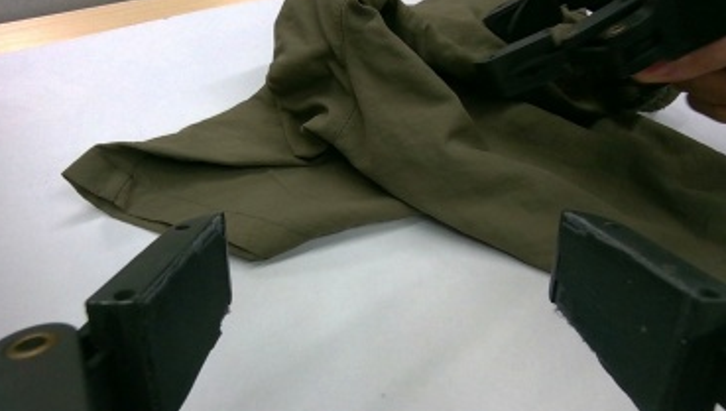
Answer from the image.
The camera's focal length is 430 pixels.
closer one? the point at (x=20, y=339) / the point at (x=420, y=262)
Answer in a sentence.
Answer:
Comparing how far the point at (x=20, y=339) and the point at (x=420, y=262) are from the camera, the nearer is the point at (x=20, y=339).
closer one? the point at (x=606, y=252) / the point at (x=50, y=201)
Answer in a sentence.
Answer:
Comparing how far the point at (x=606, y=252) and the point at (x=50, y=201) are from the camera, the nearer is the point at (x=606, y=252).
closer one? the point at (x=303, y=150) / the point at (x=307, y=394)
Answer in a sentence.
Answer:
Comparing how far the point at (x=303, y=150) and the point at (x=307, y=394) are from the camera, the nearer is the point at (x=307, y=394).
Depth reading at the point at (x=420, y=89)? A rough figure will do. Tell me briefly.
Answer:
The point at (x=420, y=89) is at a depth of 24 cm.
Estimate the distance that separates the point at (x=606, y=252) and the point at (x=420, y=262). A rough figure will do. Answer in a sentence.
Answer:
A string stretched from the point at (x=606, y=252) to the point at (x=420, y=262) would measure 15 cm.
If you stretched a string from the point at (x=420, y=89) straight to the point at (x=307, y=394), how long would it be? A rough figure will do. Answer in a sentence.
Answer:
Measured point to point, the point at (x=420, y=89) and the point at (x=307, y=394) are 16 cm apart.
how far is the point at (x=50, y=201) from the point at (x=303, y=150) in real life
A rough figure will do. Answer in a sentence.
Answer:
In the real scene, the point at (x=303, y=150) and the point at (x=50, y=201) are separated by 14 cm, point to point.
